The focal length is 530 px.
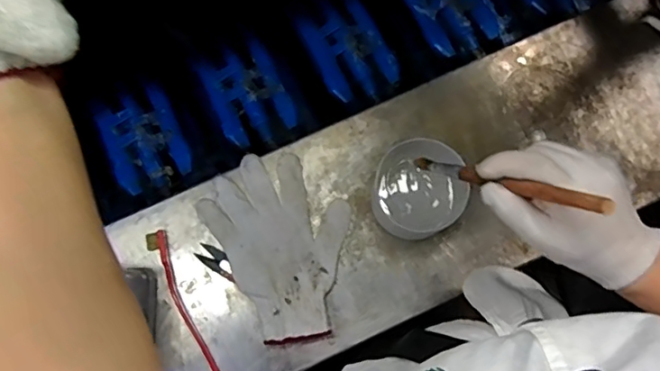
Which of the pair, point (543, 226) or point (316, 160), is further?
point (316, 160)

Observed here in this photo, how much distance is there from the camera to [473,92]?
61.6 centimetres

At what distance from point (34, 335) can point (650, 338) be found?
0.290 meters

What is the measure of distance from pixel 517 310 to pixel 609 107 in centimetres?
30.5

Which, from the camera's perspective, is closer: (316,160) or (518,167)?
(518,167)

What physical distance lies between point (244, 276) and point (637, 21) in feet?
1.830

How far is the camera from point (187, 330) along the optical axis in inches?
22.40

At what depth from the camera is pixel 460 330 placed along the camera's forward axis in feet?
1.528

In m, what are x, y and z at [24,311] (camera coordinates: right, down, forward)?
(-0.127, 0.052, 0.218)

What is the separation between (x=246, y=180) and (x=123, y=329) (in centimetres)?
34.7

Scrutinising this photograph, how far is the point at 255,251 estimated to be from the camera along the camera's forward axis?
0.570 m

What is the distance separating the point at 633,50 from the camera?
25.02 inches

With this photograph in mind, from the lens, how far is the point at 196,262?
583 mm

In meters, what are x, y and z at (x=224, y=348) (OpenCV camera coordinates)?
(-0.113, 0.176, 0.568)

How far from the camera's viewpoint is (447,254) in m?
0.582

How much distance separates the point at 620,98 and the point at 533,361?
1.491 ft

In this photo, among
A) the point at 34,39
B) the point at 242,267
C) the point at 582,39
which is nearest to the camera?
the point at 34,39

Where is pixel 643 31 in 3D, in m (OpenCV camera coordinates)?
(0.380, -0.186, 0.637)

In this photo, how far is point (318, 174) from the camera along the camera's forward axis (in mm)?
601

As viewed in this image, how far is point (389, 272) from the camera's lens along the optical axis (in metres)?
0.580

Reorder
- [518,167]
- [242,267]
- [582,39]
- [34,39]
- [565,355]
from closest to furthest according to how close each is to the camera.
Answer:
[34,39] → [565,355] → [518,167] → [242,267] → [582,39]

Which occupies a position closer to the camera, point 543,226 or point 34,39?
point 34,39

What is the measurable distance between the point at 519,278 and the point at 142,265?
401 millimetres
